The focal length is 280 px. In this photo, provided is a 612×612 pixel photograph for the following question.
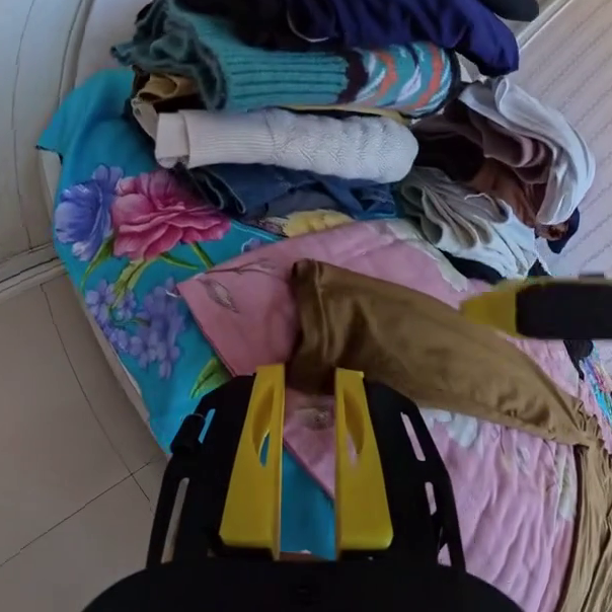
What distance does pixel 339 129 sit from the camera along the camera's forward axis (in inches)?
10.50

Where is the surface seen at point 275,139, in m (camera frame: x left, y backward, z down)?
(0.025, -0.218, -0.138)

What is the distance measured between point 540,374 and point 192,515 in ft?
1.47

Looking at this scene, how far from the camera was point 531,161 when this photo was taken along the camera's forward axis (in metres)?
0.27

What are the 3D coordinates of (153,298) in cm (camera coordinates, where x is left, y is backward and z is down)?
(11.7, -20.4, -1.0)

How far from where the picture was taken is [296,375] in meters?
0.17

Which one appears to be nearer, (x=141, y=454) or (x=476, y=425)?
(x=476, y=425)

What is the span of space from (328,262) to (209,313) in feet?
0.36

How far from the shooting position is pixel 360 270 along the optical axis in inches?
9.96

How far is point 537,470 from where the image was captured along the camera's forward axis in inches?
8.49

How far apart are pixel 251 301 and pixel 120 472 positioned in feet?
2.00

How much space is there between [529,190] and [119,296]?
518 mm

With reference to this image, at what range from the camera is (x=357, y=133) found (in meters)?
0.28

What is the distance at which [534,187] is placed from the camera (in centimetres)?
31.6

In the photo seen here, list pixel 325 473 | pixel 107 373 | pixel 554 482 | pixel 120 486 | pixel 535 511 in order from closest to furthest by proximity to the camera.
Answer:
pixel 325 473 < pixel 535 511 < pixel 554 482 < pixel 120 486 < pixel 107 373

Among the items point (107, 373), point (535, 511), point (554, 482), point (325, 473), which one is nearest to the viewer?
point (325, 473)

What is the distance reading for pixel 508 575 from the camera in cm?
12.6

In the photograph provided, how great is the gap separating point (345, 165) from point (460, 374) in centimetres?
22.9

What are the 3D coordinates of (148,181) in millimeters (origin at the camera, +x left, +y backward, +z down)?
(148, -243, -125)

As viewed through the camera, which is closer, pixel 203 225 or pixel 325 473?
pixel 325 473

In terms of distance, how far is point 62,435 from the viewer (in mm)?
480

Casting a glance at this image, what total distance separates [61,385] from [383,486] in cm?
81.4

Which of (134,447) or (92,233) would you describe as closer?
(92,233)
